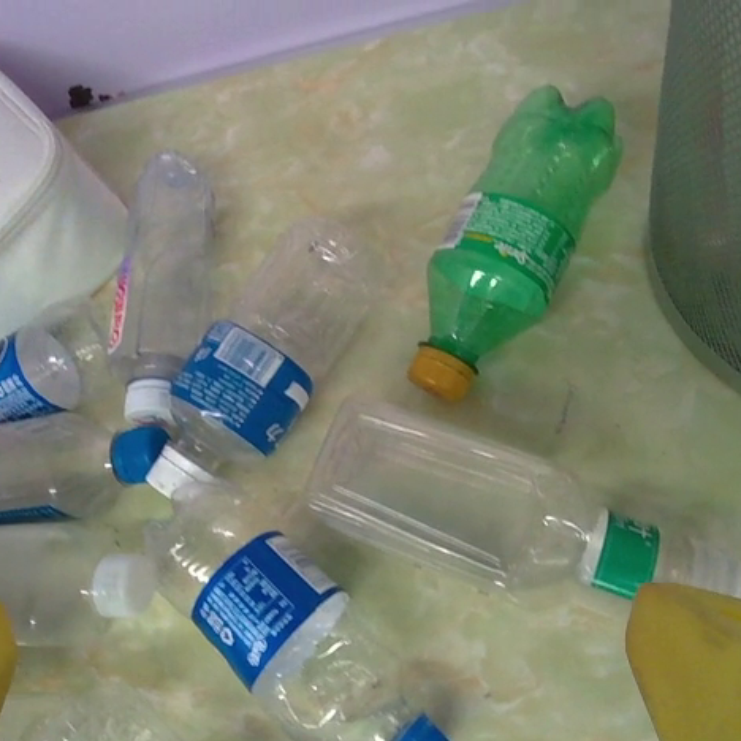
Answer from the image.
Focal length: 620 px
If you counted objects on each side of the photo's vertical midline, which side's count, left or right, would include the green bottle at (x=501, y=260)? right
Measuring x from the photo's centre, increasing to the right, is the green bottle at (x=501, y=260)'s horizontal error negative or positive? positive
